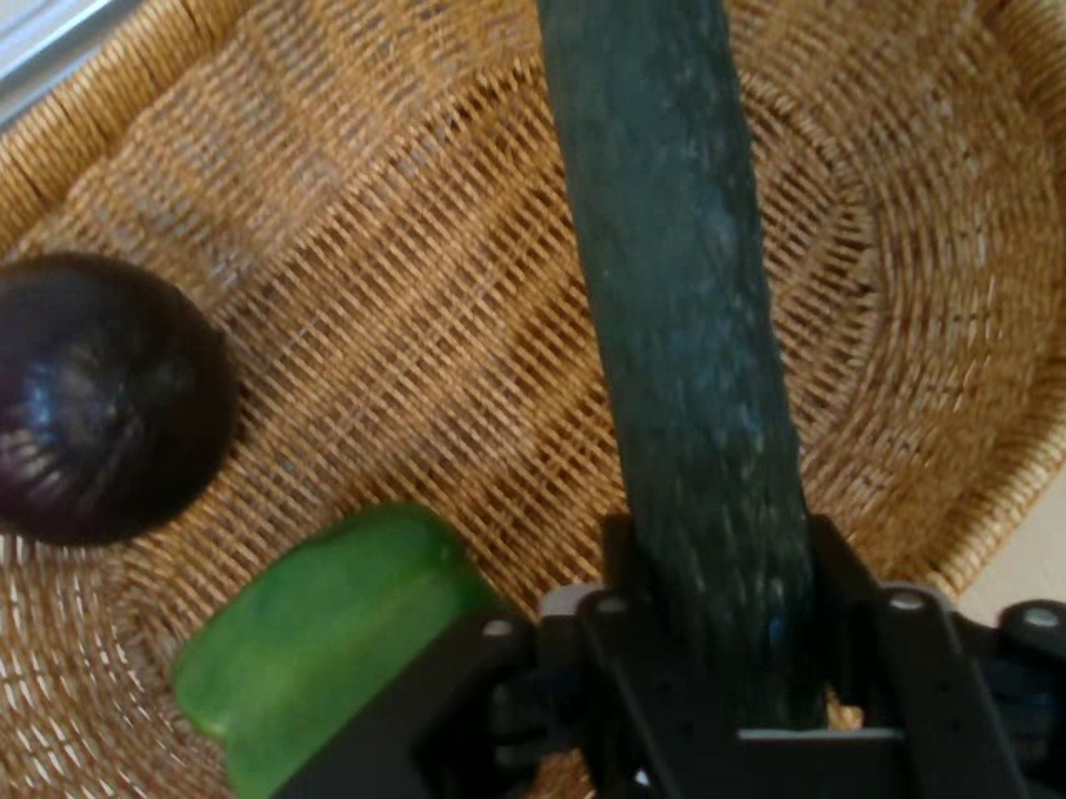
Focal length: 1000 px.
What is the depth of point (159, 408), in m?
0.27
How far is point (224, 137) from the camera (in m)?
0.32
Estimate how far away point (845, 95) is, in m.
0.32
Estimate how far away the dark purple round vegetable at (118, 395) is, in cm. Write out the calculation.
True size ≈ 7.8 cm
Opposite edges: (118, 260), (118, 541)
Size in pixels = 541 - 260 = 281 px
Depth = focal length · true size / size in pixels = 1000 · 7.8 / 281 = 27.8 cm
